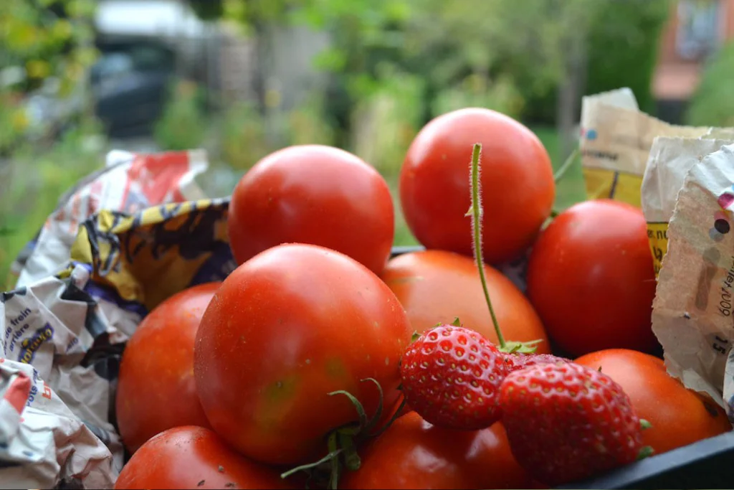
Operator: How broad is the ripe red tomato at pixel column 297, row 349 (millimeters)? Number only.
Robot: 62
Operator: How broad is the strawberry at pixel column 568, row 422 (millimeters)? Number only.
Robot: 32
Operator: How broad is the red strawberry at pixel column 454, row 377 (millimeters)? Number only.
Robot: 28
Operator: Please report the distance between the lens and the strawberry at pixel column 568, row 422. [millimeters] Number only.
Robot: 259
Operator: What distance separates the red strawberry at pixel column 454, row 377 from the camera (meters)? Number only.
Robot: 0.275
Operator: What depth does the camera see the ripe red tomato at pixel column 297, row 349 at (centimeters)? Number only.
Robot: 28.0
